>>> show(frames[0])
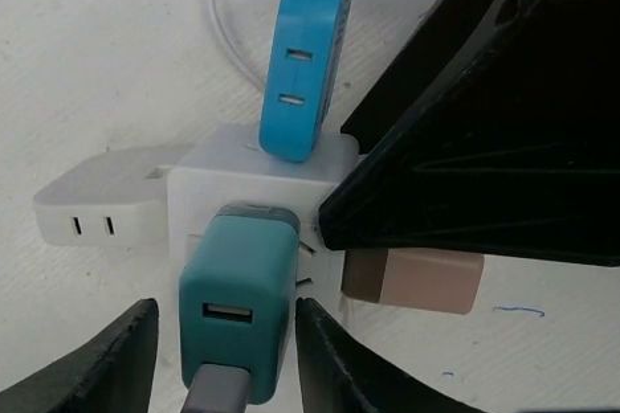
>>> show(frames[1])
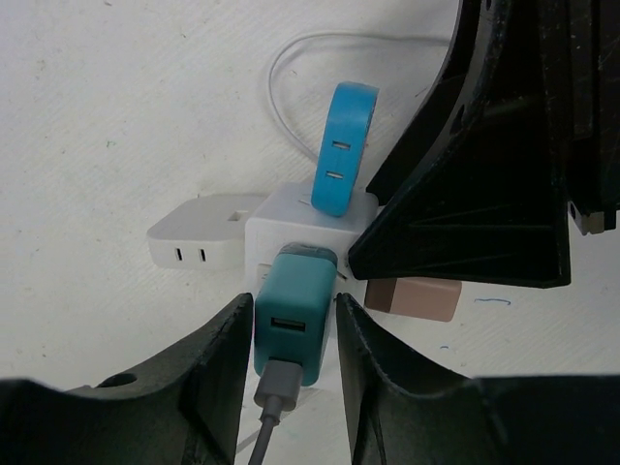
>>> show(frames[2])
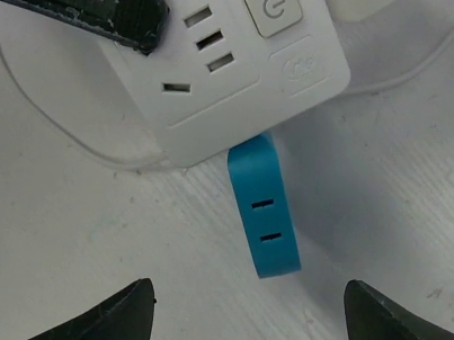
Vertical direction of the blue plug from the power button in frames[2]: down
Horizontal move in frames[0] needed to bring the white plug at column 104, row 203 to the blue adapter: right.
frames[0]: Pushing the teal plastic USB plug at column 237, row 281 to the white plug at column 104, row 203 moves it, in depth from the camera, farther
